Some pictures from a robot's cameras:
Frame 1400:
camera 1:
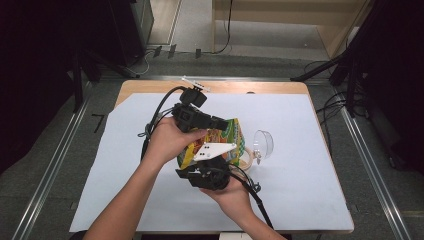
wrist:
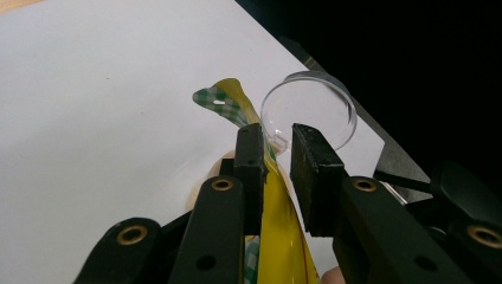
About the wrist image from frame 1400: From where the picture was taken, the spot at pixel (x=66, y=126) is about 26.5 centimeters away.
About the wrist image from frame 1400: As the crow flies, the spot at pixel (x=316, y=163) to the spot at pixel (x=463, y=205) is 38.9 centimeters.
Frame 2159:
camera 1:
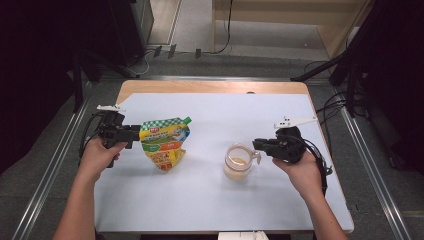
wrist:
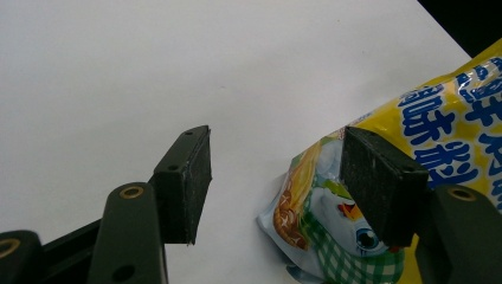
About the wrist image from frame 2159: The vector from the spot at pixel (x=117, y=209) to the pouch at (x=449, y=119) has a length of 13.5 centimeters.
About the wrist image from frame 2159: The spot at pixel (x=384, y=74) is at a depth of 34.6 centimeters.
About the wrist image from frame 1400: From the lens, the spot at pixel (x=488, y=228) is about 6.1 centimeters away.
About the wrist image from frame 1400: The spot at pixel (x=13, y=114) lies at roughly 25.0 centimeters from the camera.
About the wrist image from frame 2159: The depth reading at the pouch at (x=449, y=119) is 11.4 centimeters.
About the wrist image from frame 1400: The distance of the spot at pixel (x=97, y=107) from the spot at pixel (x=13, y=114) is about 7.2 centimeters.
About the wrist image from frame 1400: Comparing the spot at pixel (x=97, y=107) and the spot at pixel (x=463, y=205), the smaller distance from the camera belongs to the spot at pixel (x=97, y=107).
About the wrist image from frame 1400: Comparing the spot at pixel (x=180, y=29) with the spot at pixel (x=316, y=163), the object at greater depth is the spot at pixel (x=180, y=29).
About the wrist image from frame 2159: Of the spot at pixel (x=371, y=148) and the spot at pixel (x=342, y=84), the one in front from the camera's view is the spot at pixel (x=371, y=148).
